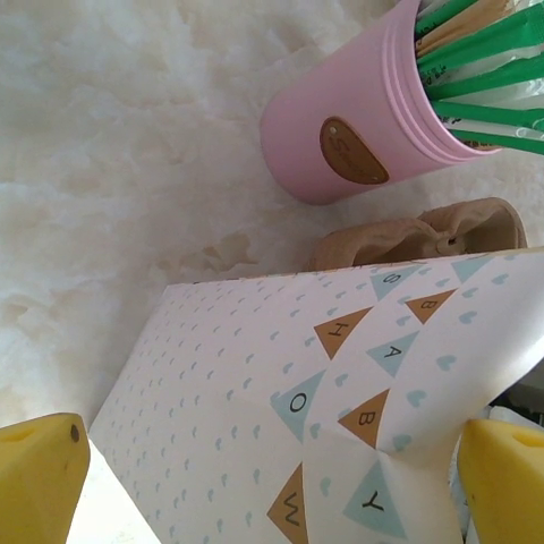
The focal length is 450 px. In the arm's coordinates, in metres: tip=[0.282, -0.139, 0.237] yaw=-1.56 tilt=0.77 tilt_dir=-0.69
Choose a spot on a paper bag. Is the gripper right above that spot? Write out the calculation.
Paper bag: at (281, 408)
Where the gripper would land: (84, 360)
Offset right in the picture: about 0.021 m
Offset up in the picture: about 0.000 m
Picture right, in the arm's axes = (cos(yaw), sin(yaw)) = (cos(-1.56), sin(-1.56)) = (0.011, -1.000)
Picture up, in the arm's axes = (-sin(yaw), cos(yaw)) = (1.000, 0.011)
Move = offset right * picture right + offset up * picture up = 0.021 * (0.011, -1.000) + 0.000 * (1.000, 0.011) = (0.000, -0.021) m
New position = tip + move = (0.282, -0.139) + (0.000, -0.021) = (0.282, -0.160) m
Length of the move = sqrt(0.000^2 + (-0.021)^2) = 0.021 m
Lined up (within 0.02 m)? 0.021 >= 0.02, so no
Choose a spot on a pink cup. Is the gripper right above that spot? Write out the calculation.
Pink cup: at (354, 127)
Where the gripper would land: (84, 360)
Offset right in the picture: about 0.130 m
Offset up in the picture: about 0.145 m
Picture right, in the arm's axes = (cos(yaw), sin(yaw)) = (cos(-1.56), sin(-1.56)) = (0.011, -1.000)
Picture up, in the arm's axes = (-sin(yaw), cos(yaw)) = (1.000, 0.011)
Move = offset right * picture right + offset up * picture up = 0.130 * (0.011, -1.000) + 0.145 * (1.000, 0.011) = (0.146, -0.128) m
New position = tip + move = (0.282, -0.139) + (0.146, -0.128) = (0.428, -0.267) m
Length of the move = sqrt(0.146^2 + (-0.128)^2) = 0.194 m
Lined up (within 0.02 m)? 0.194 >= 0.02, so no
